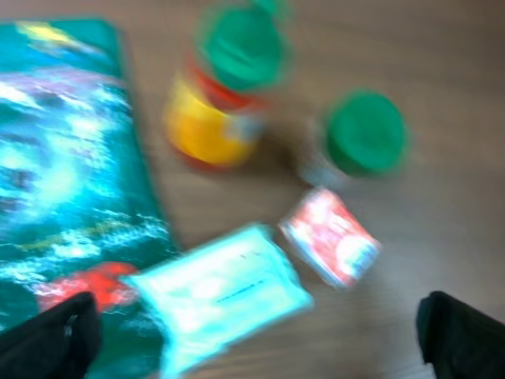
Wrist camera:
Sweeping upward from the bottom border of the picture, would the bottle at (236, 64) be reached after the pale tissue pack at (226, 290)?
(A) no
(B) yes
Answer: B
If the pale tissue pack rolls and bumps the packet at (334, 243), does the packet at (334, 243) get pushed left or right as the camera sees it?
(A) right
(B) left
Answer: A
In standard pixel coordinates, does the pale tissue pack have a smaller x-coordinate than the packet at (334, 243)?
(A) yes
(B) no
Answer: A
